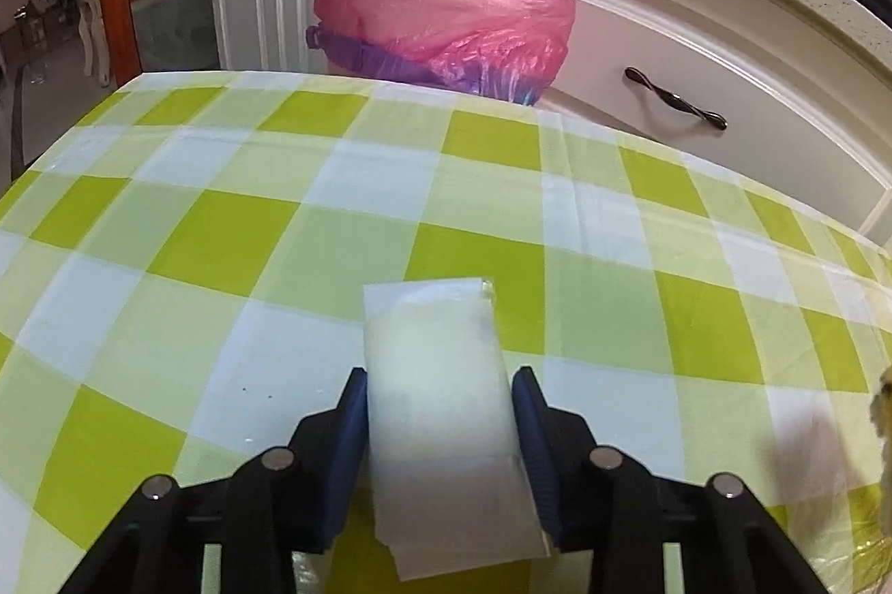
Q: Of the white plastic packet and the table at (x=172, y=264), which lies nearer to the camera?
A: Should be the white plastic packet.
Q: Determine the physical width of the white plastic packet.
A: Something like 3.9 cm.
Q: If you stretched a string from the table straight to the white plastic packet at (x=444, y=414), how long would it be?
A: That's roughly 13.3 cm.
